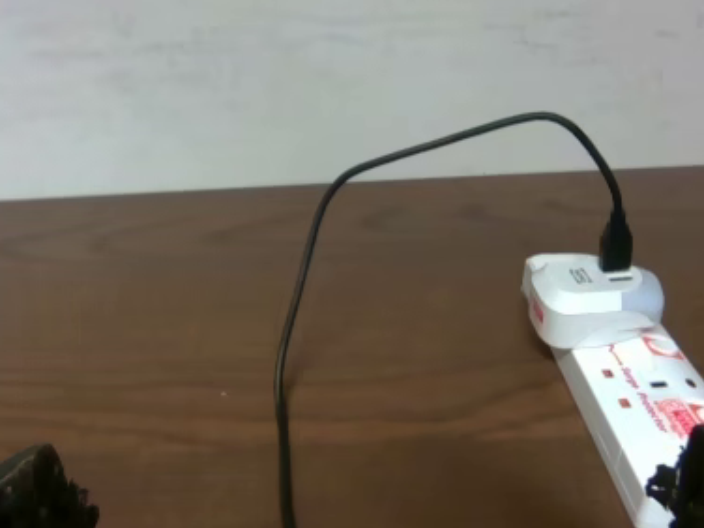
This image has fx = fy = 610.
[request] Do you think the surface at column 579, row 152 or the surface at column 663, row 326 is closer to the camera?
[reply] the surface at column 663, row 326
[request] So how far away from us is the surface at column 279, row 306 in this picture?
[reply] 43.7 cm
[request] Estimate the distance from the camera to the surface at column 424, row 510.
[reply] 28.4 cm
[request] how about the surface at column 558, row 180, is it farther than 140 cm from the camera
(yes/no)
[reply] no
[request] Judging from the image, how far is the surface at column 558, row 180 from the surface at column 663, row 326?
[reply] 23.6 cm
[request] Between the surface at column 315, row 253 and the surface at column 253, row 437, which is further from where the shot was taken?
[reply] the surface at column 315, row 253
